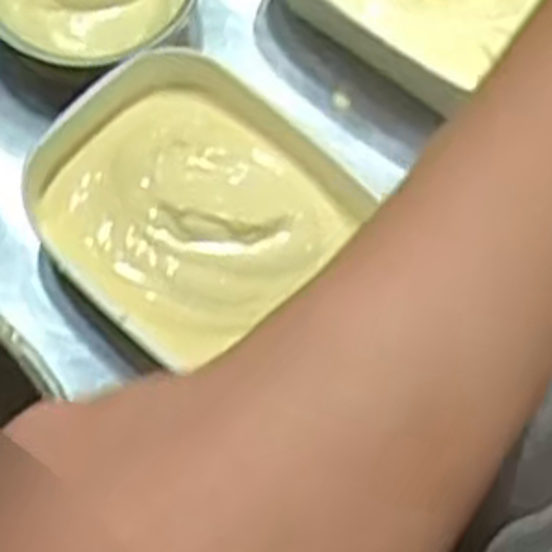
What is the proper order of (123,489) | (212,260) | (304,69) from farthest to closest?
(304,69)
(212,260)
(123,489)

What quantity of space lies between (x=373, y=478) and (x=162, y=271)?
326 mm

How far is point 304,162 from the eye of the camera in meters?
0.549

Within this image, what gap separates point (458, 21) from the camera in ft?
1.909

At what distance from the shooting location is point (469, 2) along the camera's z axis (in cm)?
58.6

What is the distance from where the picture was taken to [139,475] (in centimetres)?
22.3

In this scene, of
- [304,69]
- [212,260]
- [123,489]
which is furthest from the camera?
[304,69]

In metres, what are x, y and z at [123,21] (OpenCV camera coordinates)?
(-0.075, -0.125, 0.586)

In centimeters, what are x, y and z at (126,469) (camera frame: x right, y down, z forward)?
(-2.7, 3.6, 22.5)

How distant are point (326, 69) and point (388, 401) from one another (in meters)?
0.415

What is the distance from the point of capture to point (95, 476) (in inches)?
8.97

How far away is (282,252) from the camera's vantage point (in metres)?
0.531

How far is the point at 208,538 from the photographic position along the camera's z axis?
8.40 inches

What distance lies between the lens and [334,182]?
1.784ft

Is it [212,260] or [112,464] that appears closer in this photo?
[112,464]

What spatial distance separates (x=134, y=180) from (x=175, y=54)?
0.063 metres

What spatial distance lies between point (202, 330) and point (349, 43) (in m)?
0.184

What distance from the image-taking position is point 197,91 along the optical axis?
21.94 inches

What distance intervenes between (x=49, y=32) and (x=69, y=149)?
63 mm

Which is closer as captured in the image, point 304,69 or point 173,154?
point 173,154

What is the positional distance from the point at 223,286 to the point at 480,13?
187mm

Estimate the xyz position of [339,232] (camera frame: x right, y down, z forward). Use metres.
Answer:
(0.028, -0.020, 0.544)
